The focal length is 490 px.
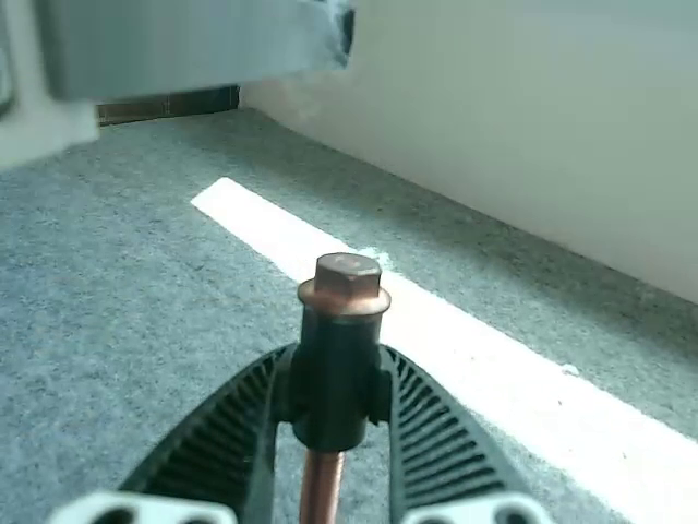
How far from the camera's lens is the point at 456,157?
21.23 inches

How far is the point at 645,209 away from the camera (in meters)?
0.428

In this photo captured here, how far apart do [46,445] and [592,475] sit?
0.278 meters

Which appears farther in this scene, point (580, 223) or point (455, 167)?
point (455, 167)

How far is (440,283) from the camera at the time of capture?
40.4cm

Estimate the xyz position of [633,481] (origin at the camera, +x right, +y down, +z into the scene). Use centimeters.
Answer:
(14.3, 11.6, 26.0)

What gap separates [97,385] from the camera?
27.4cm

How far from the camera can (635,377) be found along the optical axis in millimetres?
333

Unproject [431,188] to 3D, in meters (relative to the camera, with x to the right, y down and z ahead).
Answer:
(0.081, -0.087, 0.574)

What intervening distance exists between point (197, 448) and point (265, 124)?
678 mm

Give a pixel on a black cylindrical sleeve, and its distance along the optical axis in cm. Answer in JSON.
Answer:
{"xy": [333, 377], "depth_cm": 10.6}

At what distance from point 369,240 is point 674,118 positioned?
0.876ft

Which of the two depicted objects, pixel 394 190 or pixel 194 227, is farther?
pixel 394 190

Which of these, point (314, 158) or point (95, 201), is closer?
point (95, 201)

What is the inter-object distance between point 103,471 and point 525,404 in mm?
231

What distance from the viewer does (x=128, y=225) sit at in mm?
427

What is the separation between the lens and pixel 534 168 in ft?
1.585

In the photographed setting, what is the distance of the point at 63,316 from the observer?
0.320 meters
